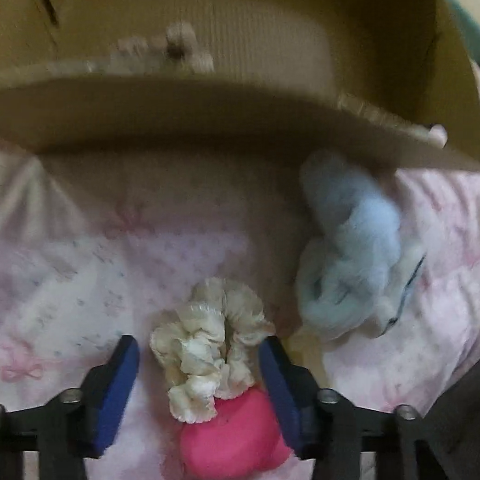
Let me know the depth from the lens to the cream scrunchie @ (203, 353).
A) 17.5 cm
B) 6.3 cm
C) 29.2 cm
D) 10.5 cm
D
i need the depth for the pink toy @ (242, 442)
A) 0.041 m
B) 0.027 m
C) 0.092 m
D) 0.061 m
C
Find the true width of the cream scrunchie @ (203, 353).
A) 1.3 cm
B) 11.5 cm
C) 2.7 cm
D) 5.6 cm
D
